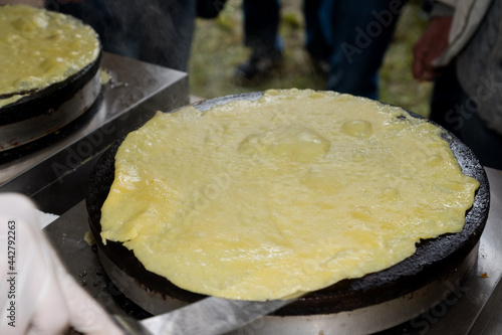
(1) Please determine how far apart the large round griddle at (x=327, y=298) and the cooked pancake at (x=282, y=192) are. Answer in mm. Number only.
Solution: 135
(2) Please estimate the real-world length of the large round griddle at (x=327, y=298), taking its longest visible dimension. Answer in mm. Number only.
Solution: 364
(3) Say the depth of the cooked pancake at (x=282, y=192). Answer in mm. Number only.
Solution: 825
